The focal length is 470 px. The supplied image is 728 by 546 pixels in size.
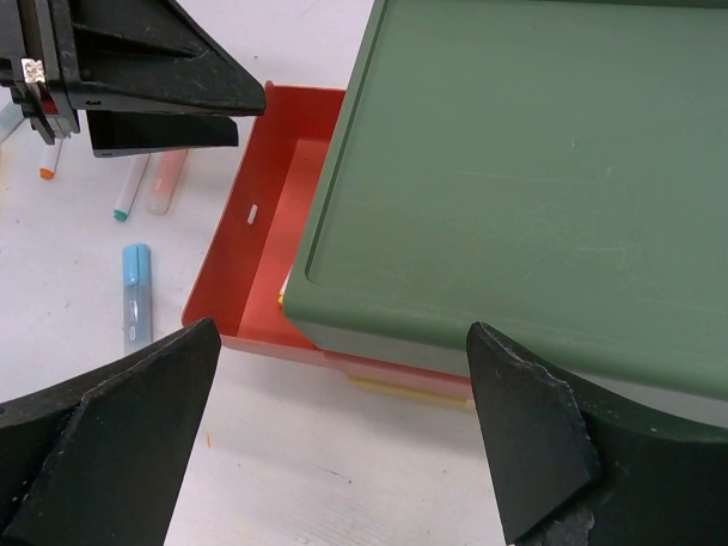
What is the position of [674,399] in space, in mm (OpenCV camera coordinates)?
(110, 45, 163)

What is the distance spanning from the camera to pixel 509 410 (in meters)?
0.11

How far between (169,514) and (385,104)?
175 millimetres

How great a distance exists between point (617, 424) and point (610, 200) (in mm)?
132

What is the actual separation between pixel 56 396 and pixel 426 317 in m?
0.12

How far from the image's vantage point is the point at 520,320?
0.17 meters

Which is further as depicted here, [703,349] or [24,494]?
[703,349]

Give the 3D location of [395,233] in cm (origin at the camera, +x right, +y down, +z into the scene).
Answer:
(1.2, -1.6, 18.6)

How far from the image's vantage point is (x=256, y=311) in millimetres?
334

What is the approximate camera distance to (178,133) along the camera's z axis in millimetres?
260

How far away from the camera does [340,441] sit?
1.199 ft

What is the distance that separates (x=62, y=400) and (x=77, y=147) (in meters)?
0.53

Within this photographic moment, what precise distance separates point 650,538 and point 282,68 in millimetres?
541

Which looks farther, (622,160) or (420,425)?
(420,425)

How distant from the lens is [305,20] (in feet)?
1.77

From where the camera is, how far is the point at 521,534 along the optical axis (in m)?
0.10

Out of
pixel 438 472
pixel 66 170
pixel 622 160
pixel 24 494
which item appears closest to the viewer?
pixel 24 494

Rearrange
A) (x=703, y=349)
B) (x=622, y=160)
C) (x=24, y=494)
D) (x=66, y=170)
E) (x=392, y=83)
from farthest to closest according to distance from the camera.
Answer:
1. (x=66, y=170)
2. (x=392, y=83)
3. (x=622, y=160)
4. (x=703, y=349)
5. (x=24, y=494)

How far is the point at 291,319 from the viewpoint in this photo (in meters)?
0.18

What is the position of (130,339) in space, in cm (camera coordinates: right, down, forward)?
(-20.7, 6.0, 41.2)

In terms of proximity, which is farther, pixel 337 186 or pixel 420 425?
pixel 420 425

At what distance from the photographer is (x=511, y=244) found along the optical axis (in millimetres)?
177

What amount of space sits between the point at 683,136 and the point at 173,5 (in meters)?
0.21
